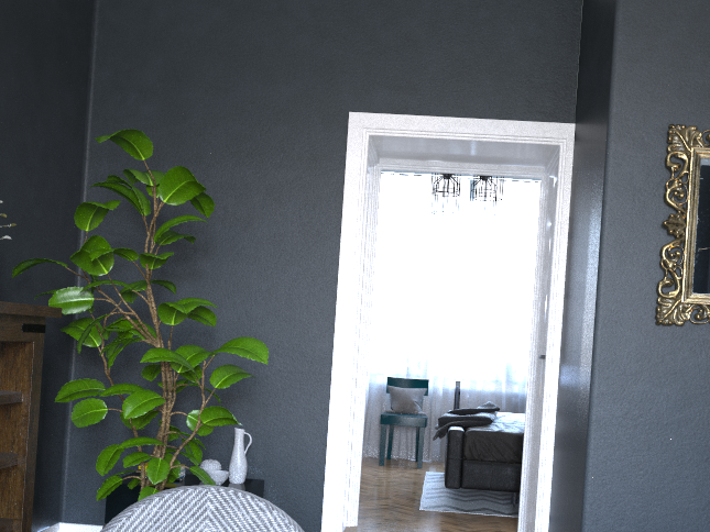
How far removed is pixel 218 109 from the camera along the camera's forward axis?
513cm

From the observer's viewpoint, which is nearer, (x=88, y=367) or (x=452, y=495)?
(x=88, y=367)

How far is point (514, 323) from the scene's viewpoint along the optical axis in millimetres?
9366

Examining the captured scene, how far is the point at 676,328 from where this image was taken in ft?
12.2

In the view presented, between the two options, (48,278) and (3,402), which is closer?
(3,402)

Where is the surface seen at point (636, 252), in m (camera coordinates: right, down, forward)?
(1.09, -0.05, 3.75)

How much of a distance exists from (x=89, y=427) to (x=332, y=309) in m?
1.40

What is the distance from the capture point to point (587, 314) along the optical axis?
397 centimetres

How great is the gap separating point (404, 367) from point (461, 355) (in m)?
0.70

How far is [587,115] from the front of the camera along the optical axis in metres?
4.46

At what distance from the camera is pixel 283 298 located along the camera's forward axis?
5.01 m

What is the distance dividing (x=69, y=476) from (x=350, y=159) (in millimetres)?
2184

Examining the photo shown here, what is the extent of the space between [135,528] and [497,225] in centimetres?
790

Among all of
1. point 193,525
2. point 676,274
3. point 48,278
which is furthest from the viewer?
point 48,278

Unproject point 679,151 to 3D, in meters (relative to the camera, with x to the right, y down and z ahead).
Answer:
(1.24, -0.44, 3.73)

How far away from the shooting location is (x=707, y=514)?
3.64 meters

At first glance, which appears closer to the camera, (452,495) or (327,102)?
(327,102)

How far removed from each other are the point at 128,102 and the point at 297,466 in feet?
6.81

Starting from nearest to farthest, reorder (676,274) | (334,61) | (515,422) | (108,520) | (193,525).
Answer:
(193,525)
(676,274)
(108,520)
(334,61)
(515,422)

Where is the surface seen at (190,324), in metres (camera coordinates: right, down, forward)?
(-0.84, 0.31, 5.05)

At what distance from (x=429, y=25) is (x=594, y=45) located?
39.2 inches

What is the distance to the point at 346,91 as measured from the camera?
5.07 meters

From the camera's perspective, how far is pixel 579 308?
4.22 meters
